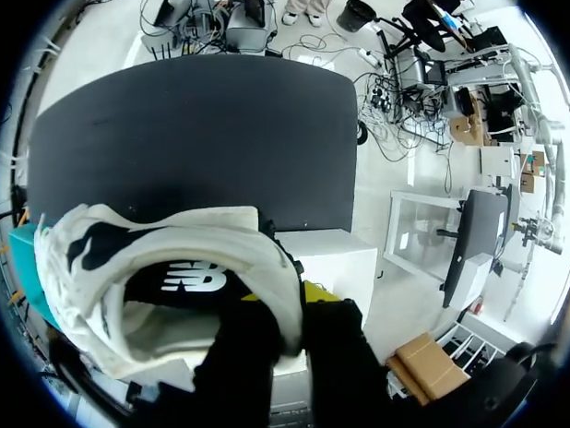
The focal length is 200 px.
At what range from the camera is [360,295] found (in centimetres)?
33.7

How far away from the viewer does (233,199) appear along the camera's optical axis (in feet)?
1.25

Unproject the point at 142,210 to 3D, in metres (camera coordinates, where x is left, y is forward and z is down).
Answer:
(0.309, 0.339, -0.006)

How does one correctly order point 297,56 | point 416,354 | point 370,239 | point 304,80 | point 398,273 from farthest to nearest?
point 416,354 > point 398,273 > point 370,239 > point 297,56 > point 304,80

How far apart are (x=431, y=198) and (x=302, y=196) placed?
1.07m

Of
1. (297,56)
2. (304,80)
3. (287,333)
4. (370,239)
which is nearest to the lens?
(287,333)

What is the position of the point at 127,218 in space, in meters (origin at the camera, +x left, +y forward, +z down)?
(0.354, 0.332, 0.010)

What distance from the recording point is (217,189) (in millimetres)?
372

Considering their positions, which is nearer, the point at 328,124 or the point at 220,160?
the point at 220,160

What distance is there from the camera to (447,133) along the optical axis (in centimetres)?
137.4

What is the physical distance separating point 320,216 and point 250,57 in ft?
1.33

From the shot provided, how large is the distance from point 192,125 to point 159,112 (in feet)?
0.31

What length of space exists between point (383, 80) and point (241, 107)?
1484 millimetres

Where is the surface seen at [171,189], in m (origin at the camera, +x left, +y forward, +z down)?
(0.234, 0.349, -0.050)

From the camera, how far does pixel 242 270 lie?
82mm

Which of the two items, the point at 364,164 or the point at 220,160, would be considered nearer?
the point at 220,160

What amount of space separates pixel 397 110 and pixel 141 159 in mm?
1678

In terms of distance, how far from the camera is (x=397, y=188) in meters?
1.40

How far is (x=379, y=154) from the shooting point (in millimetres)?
1297

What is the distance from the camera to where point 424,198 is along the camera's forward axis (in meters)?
1.05

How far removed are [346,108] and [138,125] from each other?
18.94 inches

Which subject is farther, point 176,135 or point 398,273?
point 398,273

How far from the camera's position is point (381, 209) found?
4.552 feet
